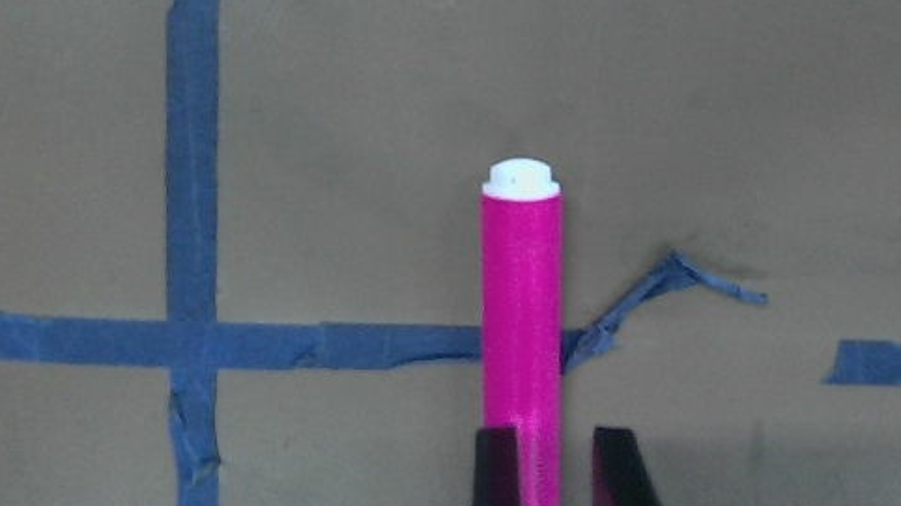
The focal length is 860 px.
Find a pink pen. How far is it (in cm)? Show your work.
Location: (522, 200)
Endpoints: (485, 389), (559, 389)
Size in the image = 559 - 485 = 74 px
Physical size: about 1.5 cm
Distance = focal length * physical size / size in the image = 860 * 1.5 / 74 = 17.4 cm
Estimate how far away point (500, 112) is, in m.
0.174
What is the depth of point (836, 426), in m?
0.188
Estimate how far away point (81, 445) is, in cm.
18.0
